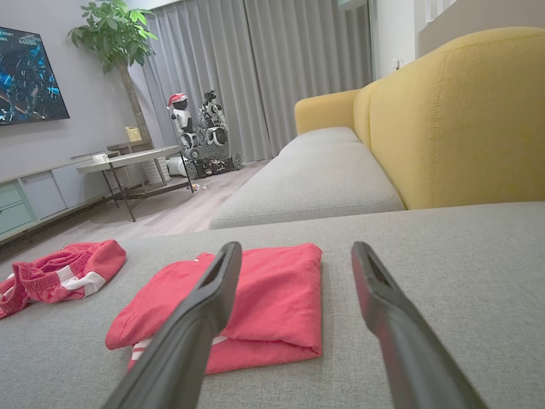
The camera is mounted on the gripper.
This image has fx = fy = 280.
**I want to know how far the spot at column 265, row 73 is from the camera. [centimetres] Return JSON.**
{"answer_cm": 367}

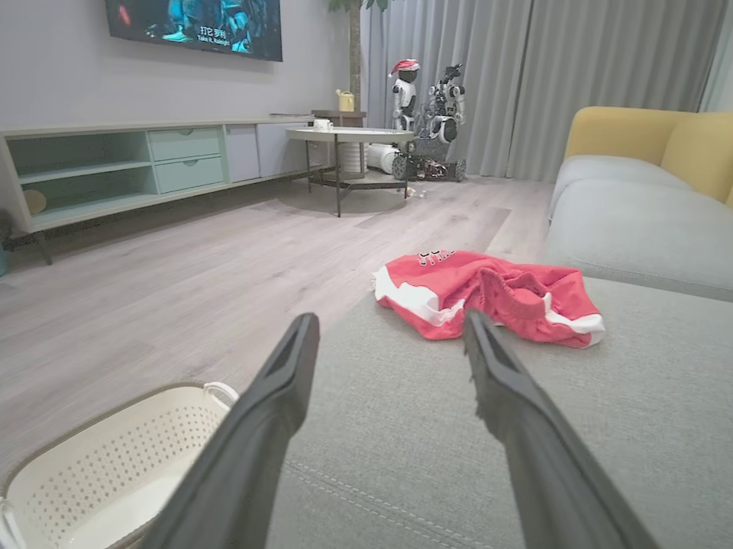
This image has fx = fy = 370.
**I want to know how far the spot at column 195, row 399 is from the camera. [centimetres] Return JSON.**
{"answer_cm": 67}

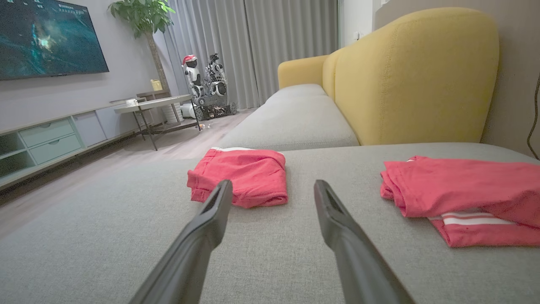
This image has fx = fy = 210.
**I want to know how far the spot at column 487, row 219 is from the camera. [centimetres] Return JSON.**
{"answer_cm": 23}

